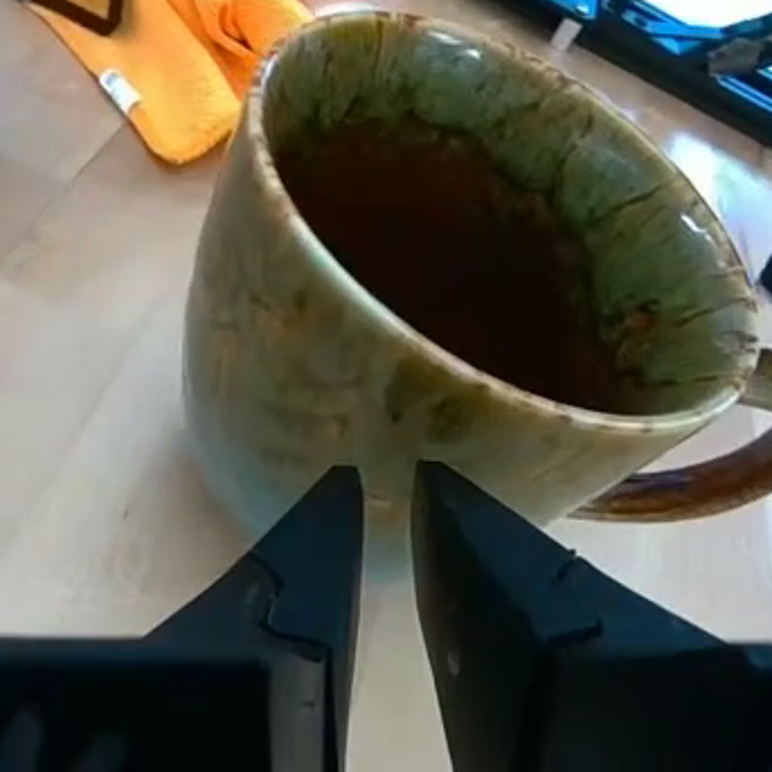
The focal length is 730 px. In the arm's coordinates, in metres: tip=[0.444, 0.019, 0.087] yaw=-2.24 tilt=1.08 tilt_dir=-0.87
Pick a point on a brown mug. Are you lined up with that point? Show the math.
Brown mug: pixel (473, 280)
Going straight down, the gripper lands at: (232, 679)
Error right in the image ~ 0.039 m
Error up in the image ~ 0.084 m
Image right, in the arm's axes = (cos(yaw), sin(yaw)) = (cos(-2.24), sin(-2.24)) = (-0.620, -0.784)
Image up, in the arm's axes = (-sin(yaw), cos(yaw)) = (0.784, -0.620)
Move = error right * image right + error up * image up = 0.039 * (-0.620, -0.784) + 0.084 * (0.784, -0.620) = (0.042, -0.083) m
New position = tip + move = (0.444, 0.019) + (0.042, -0.083) = (0.486, -0.064) m
Length of the move = sqrt(0.042**2 + (-0.083)**2) = 0.093 m
Lined up (within 0.02 m)? 0.093 >= 0.02, so no
